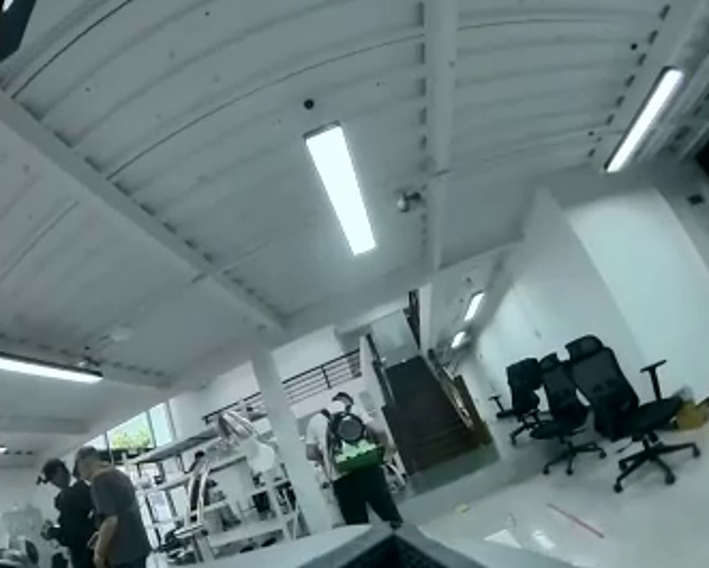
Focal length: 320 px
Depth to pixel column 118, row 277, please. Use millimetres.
2392
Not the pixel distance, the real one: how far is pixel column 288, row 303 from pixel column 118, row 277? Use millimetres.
1816
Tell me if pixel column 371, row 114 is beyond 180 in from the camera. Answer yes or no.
No.
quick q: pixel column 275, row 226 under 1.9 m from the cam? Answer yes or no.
No.
